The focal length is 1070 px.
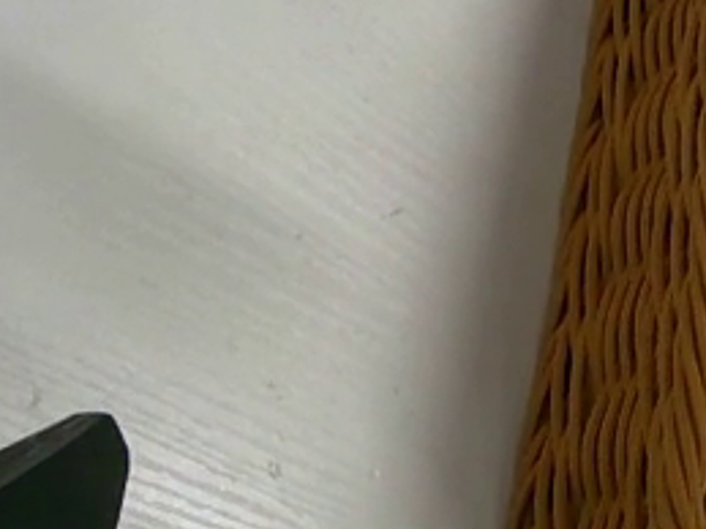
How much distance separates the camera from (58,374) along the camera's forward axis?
19.8 centimetres

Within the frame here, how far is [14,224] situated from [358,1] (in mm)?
104

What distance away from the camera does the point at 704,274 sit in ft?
0.682

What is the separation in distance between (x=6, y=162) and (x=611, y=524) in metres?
0.137

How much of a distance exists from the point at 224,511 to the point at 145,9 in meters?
0.105

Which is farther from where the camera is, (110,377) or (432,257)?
(432,257)

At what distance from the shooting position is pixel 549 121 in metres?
0.287

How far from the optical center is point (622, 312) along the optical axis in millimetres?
236

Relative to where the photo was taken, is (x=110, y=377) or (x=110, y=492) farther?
(x=110, y=377)

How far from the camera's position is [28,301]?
198 millimetres

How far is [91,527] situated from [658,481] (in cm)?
10.7

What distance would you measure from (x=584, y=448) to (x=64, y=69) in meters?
0.133

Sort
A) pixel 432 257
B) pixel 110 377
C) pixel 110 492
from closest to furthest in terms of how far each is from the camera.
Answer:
1. pixel 110 492
2. pixel 110 377
3. pixel 432 257

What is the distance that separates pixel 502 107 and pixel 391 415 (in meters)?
0.093

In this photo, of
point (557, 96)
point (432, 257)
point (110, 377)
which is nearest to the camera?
point (110, 377)

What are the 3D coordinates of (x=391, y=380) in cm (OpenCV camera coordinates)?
(0.9, 2.6, 23.6)

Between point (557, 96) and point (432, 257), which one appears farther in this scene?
point (557, 96)

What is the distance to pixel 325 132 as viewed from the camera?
24.5 centimetres

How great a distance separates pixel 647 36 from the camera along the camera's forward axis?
282 millimetres

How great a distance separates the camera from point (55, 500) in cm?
13.2

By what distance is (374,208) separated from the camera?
0.809ft

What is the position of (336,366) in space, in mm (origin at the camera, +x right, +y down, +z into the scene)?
(-3, 22, 229)

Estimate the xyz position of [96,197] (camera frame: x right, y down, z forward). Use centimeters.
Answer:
(-4.9, -1.3, 21.2)
